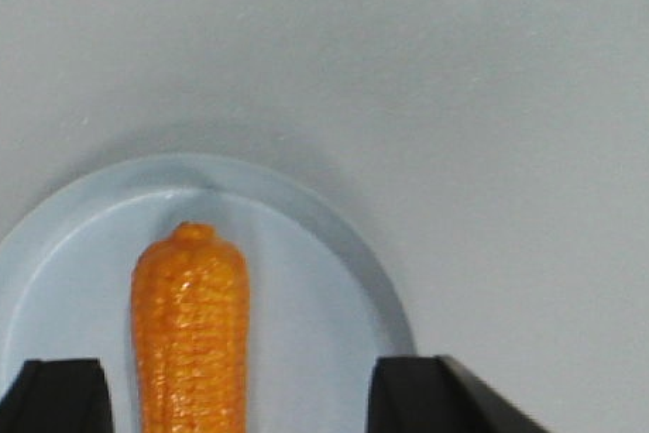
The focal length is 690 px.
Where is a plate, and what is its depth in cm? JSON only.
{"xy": [50, 298], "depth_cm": 28.7}
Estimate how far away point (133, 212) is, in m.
0.28
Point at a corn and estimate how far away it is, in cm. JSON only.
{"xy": [191, 282], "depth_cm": 23.9}
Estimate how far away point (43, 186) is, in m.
0.29
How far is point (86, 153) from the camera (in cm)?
28.5
